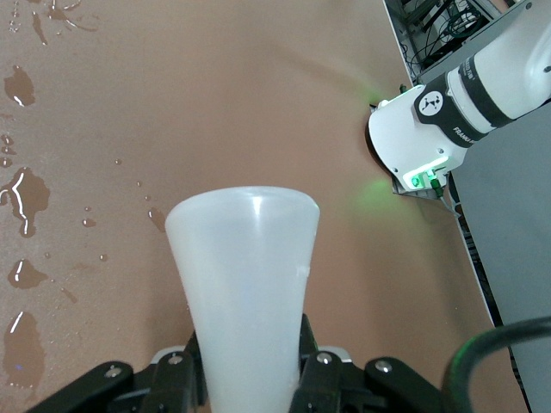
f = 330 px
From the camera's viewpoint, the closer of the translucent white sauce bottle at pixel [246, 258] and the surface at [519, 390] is the translucent white sauce bottle at pixel [246, 258].
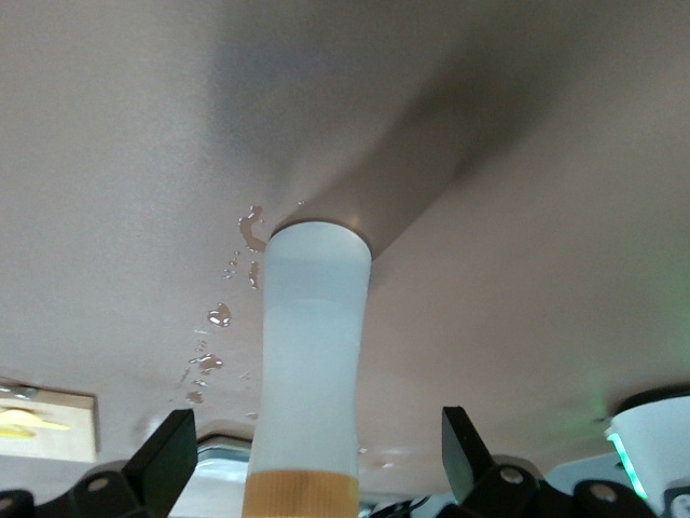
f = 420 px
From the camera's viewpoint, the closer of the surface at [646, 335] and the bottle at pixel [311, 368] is the bottle at pixel [311, 368].
